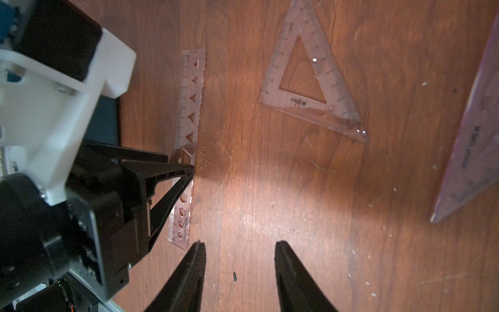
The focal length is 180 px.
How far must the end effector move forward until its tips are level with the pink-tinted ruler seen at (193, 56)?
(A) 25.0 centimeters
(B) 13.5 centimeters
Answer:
B
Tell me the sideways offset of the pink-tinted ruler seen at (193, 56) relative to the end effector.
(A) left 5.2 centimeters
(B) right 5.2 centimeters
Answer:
A
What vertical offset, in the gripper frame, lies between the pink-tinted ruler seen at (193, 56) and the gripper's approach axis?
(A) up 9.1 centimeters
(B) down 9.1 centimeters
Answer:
A
